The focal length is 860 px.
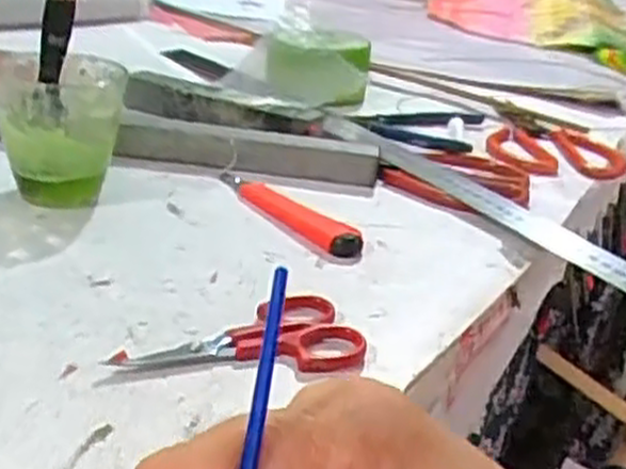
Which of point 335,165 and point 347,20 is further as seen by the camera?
point 347,20

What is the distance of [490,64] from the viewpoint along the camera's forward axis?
1027mm

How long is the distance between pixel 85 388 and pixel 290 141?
0.304 m

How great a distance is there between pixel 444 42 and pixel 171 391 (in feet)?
2.838

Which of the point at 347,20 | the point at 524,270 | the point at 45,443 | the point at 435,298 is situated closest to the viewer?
the point at 45,443

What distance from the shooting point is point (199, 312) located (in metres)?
0.446

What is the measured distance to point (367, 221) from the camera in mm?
576

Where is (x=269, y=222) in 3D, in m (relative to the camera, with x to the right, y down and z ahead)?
(-0.028, -0.008, 0.558)

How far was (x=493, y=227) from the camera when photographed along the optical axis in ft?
1.881

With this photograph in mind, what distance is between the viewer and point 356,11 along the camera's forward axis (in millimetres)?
1380

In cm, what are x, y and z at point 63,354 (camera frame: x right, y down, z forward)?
(-11.6, 5.6, 39.8)

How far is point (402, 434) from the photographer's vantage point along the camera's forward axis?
0.172 m

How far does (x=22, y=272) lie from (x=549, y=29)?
38.99 inches

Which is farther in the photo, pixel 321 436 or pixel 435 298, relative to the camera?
pixel 435 298

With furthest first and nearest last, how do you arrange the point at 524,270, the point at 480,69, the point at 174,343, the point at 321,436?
the point at 480,69, the point at 524,270, the point at 174,343, the point at 321,436

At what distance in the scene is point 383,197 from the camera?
2.023ft

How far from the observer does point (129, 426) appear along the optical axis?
0.357 meters

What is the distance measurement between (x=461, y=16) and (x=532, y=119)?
1.685ft

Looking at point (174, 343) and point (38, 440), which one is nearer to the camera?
point (38, 440)

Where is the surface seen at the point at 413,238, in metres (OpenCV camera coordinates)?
(0.066, 0.002, 0.562)

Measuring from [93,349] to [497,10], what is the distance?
1.062 m

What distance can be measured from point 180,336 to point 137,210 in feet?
0.554

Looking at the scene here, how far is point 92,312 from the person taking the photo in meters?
0.433
